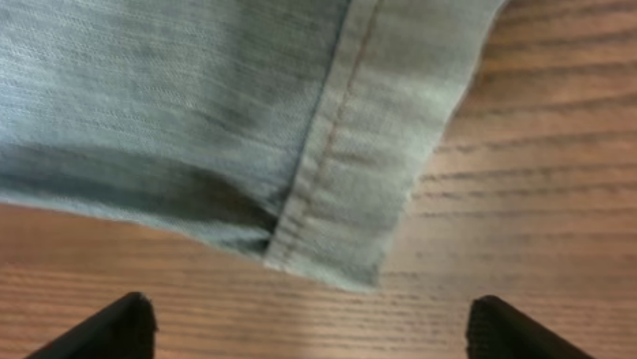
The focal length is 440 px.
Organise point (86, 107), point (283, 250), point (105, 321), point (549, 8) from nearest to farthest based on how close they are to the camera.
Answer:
point (105, 321) < point (549, 8) < point (86, 107) < point (283, 250)

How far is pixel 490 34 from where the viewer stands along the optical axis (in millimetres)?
108

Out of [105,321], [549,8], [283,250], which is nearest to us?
[105,321]

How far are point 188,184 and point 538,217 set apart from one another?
0.11 m

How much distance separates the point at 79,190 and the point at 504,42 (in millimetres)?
135

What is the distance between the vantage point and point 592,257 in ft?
0.46

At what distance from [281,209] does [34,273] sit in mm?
114

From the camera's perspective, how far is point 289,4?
0.357 ft

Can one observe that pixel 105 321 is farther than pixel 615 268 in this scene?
No

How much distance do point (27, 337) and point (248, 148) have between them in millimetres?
158

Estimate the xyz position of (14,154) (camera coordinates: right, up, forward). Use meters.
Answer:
(-0.098, 0.008, 0.139)

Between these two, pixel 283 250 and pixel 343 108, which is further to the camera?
pixel 283 250

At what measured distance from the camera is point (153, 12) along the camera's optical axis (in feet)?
0.37

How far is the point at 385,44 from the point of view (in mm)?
112

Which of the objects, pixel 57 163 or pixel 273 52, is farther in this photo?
pixel 57 163

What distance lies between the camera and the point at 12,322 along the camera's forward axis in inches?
7.78

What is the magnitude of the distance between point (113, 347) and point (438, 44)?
9.7cm

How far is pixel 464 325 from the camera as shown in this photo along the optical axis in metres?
0.16

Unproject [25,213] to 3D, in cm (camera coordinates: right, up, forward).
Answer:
(-10.8, -1.2, 16.0)

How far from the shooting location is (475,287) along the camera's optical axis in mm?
153

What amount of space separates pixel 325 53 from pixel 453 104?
3.7 centimetres

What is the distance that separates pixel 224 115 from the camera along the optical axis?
125 millimetres

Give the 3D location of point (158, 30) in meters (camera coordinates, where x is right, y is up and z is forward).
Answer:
(-0.043, 0.040, 0.116)
